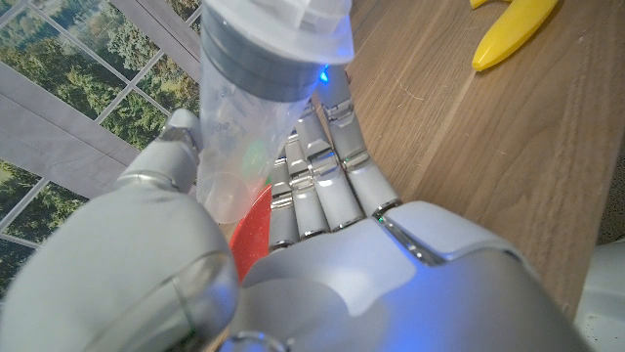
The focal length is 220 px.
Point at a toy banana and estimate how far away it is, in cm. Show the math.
Pixel: (525, 14)
Edge pixels: (498, 20), (524, 41)
Size in pixels = √((524 − 498)² + (41 − 20)²) = 33 px
Real size ≈ 3.3 cm
Depth = focal length × real size ÷ size in pixels = 220 × 3.3 ÷ 33 = 22.0 cm
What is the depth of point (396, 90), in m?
0.328
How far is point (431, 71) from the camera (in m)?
0.301
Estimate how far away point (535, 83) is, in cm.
19.8
